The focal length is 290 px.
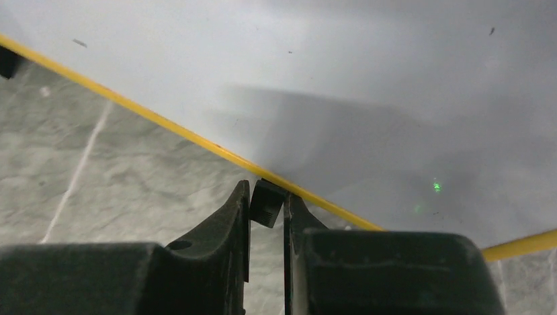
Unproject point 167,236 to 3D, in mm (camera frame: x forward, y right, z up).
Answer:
(169, -64, -46)

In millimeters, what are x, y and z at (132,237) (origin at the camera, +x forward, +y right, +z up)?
(169, -84, -46)

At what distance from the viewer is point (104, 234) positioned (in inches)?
6.61

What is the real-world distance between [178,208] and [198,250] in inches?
4.03

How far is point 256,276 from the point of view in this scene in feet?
0.568

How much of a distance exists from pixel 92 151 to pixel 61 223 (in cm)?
4.6

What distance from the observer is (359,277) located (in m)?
0.032

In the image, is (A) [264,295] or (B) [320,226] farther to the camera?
(A) [264,295]

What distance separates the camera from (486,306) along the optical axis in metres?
0.030

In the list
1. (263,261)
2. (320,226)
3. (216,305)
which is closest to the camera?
(216,305)

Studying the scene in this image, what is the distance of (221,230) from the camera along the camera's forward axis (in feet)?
0.299

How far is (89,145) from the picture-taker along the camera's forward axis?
164 millimetres

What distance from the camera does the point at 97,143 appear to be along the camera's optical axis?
0.164 m

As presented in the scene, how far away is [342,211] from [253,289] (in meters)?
0.072

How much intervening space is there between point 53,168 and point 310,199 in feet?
0.477

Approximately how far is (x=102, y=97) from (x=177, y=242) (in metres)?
0.121

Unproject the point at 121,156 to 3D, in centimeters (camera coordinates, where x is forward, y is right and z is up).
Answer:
(16.5, -8.8, 0.0)

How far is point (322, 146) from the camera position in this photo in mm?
135

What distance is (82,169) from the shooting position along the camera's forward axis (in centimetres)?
16.5

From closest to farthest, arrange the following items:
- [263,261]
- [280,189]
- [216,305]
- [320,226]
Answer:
[216,305] → [320,226] → [280,189] → [263,261]

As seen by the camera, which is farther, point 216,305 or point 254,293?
point 254,293

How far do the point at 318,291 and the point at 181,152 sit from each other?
14.7cm

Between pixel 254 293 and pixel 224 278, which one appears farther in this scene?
pixel 254 293
